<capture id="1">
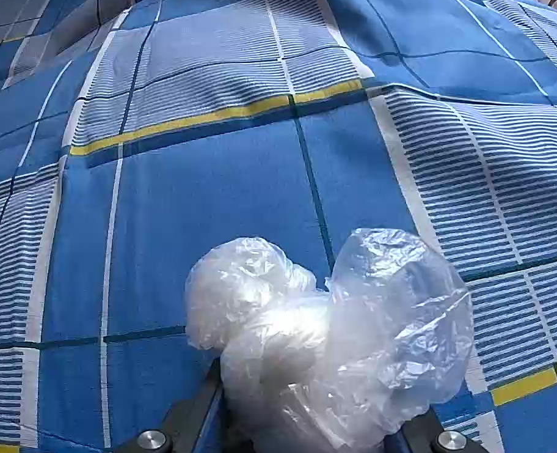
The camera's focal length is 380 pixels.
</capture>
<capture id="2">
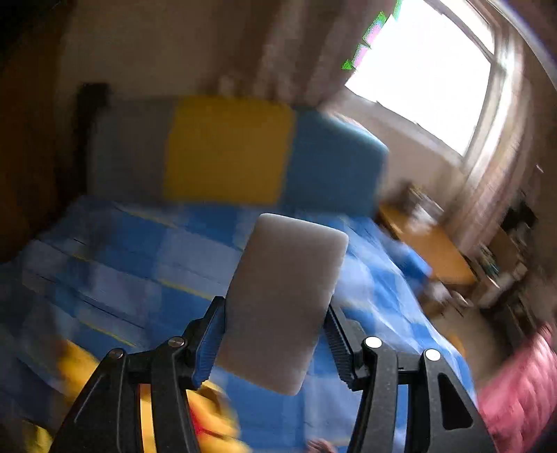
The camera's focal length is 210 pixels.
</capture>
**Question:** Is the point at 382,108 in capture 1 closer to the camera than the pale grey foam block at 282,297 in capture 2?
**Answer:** nope

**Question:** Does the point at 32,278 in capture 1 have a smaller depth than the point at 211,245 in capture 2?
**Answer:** yep

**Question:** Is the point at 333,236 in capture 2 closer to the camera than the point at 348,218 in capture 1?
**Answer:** yep

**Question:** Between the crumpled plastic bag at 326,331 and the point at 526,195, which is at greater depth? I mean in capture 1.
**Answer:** the point at 526,195

